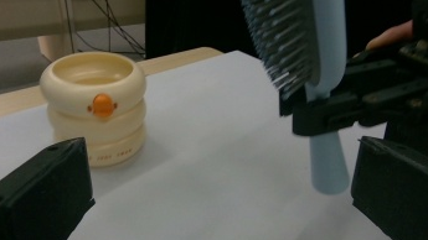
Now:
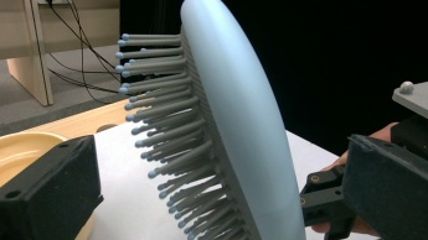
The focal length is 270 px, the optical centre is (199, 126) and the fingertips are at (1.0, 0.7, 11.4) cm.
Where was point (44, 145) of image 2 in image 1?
[109, 67]
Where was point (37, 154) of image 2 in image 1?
[107, 74]
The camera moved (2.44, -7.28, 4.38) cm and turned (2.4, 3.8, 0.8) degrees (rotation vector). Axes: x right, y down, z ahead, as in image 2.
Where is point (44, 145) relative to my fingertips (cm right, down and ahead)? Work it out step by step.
Same point in image 1: (109, 67)
Lens distortion: small
With the camera's turn undone = (109, 67) rotated by (-2.4, -3.8, -0.8) degrees = (89, 79)
Parallax in y = 79 − 145 = -66 px
Pixels from centre = 79 − 126 = -47 px
Depth = (focal length × move down − pixels from centre × move ahead) ÷ parallax = (270 × (-7.28) − (-47) × 4.38) ÷ (-66) = (-1965.6 − (-205.86)) ÷ (-66) = -1759.74 ÷ (-66) = 26.7 cm
Right of the camera ≈ -15.5 cm
Down from the camera ≈ 1.9 cm
From the fingertips = (right, down, depth) − fingertips = (-15.5, 1.9, 26.7) − (1.0, 0.7, 11.4) = (-16.5, 1.2, 15.3) cm
Would closing now pinch that exact spot? no
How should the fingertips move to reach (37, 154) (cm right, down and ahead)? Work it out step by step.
Same point in image 1: (107, 74)
Lens distortion: small
With the camera's turn undone = (107, 74) rotated by (-2.4, -3.8, -0.8) degrees = (87, 86)
Parallax in y = 86 − 154 = -68 px
Pixels from centre = 86 − 126 = -40 px
Depth = (focal length × move down − pixels from centre × move ahead) ÷ parallax = (270 × (-7.28) − (-40) × 4.38) ÷ (-68) = (-1965.6 − (-175.2)) ÷ (-68) = -1790.4 ÷ (-68) = 26.3 cm
Right of the camera = (x − centre x) × depth ÷ focal length = (37 − 199) × 26.3 ÷ 270 = -15.8 cm
Down from the camera = (y − centre y) × depth ÷ focal length = (154 − 126) × 26.3 ÷ 270 = 2.7 cm
From the fingertips = (right, down, depth) − fingertips = (-15.8, 2.7, 26.3) − (1.0, 0.7, 11.4) = (-16.8, 2.0, 14.9) cm
Would closing now pinch that exact spot? no
